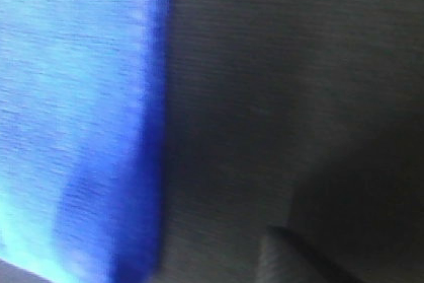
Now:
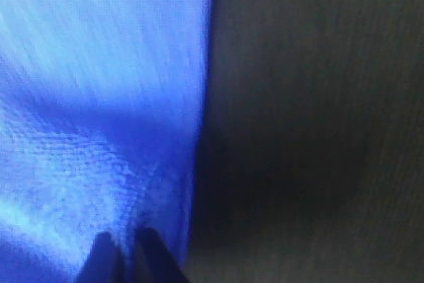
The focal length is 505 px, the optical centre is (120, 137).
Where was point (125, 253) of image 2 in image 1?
on the gripper
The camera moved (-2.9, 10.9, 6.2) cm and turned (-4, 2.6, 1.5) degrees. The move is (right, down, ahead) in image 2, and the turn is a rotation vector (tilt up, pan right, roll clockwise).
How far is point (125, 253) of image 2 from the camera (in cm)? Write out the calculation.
In image 1: it moves with the camera, so can't triangulate
Depth ≈ 10.4 cm
